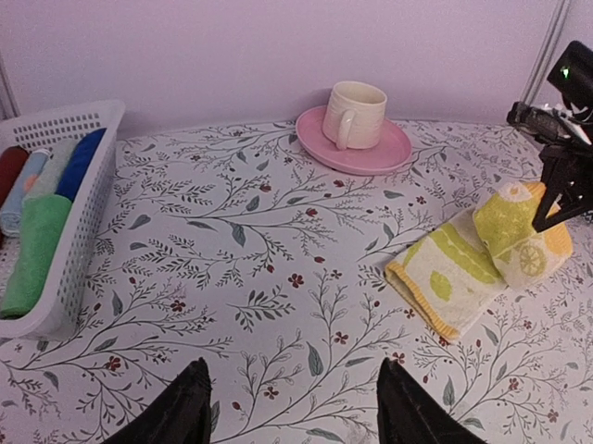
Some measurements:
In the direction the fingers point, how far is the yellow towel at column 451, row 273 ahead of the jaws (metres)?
0.225 m.
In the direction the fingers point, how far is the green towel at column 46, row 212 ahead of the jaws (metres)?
0.174 m.
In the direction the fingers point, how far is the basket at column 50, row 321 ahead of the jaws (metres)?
0.071 m.
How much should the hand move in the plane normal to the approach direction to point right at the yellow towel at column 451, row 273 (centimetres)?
19.2 cm to the right and 12.5 cm down.
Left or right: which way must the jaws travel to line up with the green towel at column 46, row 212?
Left.
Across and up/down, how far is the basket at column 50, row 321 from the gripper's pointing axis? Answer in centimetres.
19.0 cm to the left and 6.7 cm down.
